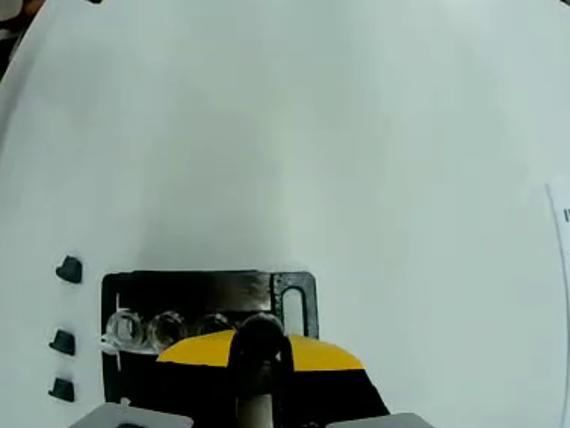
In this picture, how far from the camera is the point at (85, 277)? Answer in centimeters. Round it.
19cm
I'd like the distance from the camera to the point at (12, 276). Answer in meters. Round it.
0.18m
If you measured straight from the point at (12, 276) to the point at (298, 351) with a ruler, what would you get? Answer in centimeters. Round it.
23cm
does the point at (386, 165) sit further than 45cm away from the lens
nope
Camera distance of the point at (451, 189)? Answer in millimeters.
233mm
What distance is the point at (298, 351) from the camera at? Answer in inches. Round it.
4in
